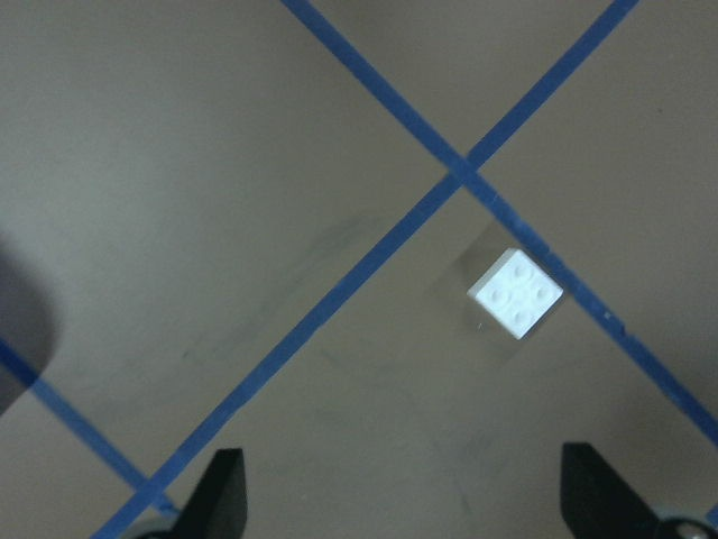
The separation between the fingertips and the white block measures 12.9 cm.
